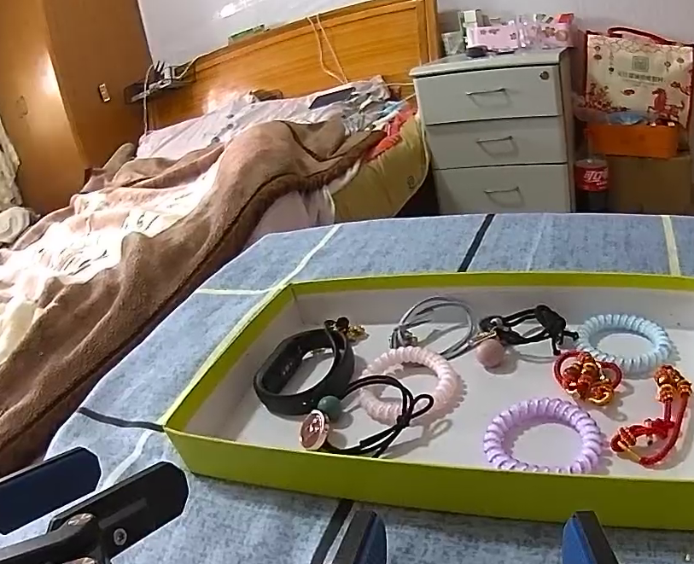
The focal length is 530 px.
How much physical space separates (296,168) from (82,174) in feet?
5.127

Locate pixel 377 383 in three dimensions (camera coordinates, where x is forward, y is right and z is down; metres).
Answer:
(0.274, 0.016, 0.053)

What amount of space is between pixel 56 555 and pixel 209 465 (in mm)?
153

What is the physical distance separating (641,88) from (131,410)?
5.196 ft

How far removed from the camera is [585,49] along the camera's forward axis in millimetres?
1398

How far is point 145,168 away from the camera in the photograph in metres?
1.861

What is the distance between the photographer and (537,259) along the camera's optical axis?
37.0cm

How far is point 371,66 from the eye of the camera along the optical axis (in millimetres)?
1786

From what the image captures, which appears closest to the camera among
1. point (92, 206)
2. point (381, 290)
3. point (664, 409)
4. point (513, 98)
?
point (664, 409)

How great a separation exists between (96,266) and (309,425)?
0.861 metres

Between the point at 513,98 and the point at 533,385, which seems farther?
the point at 513,98

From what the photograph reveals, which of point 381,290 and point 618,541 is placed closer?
point 618,541

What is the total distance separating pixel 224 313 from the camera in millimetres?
439

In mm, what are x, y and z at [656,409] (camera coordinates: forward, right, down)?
(211, 145, 57)

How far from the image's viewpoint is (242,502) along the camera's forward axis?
0.241 metres

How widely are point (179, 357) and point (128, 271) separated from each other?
0.442 m

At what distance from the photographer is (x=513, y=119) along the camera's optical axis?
130.7 centimetres

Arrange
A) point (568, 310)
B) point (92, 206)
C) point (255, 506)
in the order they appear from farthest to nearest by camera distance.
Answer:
point (92, 206), point (568, 310), point (255, 506)

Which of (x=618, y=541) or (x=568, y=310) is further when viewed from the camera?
(x=568, y=310)

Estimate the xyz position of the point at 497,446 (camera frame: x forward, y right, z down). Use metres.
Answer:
(0.216, 0.065, 0.072)

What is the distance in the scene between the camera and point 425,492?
196 mm

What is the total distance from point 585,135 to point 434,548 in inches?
60.56

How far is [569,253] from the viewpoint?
0.364 meters
